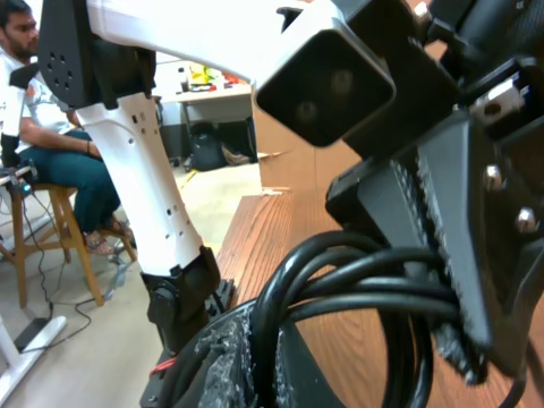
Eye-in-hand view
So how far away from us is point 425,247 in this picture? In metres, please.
0.12 metres
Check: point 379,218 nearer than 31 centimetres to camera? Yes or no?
Yes
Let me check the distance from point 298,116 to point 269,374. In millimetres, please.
95 millimetres
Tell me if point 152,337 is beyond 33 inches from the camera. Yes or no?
Yes
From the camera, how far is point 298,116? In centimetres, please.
14 centimetres
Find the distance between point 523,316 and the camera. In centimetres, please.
10 centimetres
